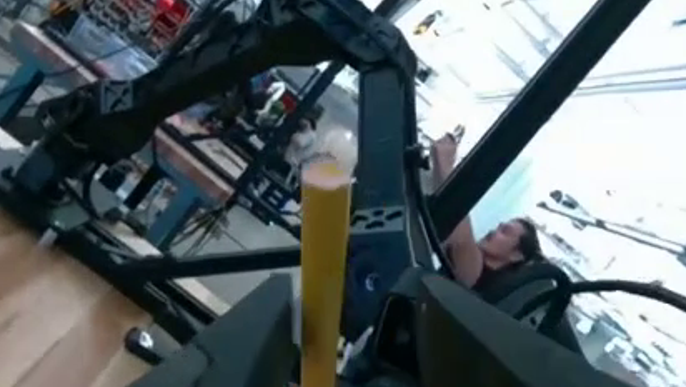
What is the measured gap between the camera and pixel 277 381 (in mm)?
86

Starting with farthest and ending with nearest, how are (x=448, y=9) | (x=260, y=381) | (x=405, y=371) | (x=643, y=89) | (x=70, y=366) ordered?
(x=448, y=9), (x=643, y=89), (x=70, y=366), (x=405, y=371), (x=260, y=381)

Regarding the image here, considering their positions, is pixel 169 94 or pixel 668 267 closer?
pixel 169 94

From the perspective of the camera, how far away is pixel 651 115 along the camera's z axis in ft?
12.74

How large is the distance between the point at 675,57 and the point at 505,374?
4.10 m

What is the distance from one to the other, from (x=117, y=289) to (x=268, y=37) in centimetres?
31.6

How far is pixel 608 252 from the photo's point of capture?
4.61 metres

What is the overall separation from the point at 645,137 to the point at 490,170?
13.253 feet

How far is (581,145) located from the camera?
4.60 meters

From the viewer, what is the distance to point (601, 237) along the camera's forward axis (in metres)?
4.61

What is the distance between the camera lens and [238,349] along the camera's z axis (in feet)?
0.23

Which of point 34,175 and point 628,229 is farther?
point 628,229

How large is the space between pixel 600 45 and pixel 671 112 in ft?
12.06

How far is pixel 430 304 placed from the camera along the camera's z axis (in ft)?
0.31

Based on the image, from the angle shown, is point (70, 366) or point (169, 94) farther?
point (169, 94)

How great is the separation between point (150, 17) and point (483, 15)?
2709mm

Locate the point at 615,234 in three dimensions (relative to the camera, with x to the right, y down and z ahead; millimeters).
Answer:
(2235, 339, 4543)

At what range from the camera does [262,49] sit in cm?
53.0

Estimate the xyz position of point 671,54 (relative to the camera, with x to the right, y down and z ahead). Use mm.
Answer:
(2057, -870, 3497)

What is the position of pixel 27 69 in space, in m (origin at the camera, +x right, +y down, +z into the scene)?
(-0.931, -0.366, 1.542)

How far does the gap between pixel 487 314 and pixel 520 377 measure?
0.02 meters

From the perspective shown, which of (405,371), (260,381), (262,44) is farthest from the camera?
(262,44)

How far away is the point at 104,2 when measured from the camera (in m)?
4.40
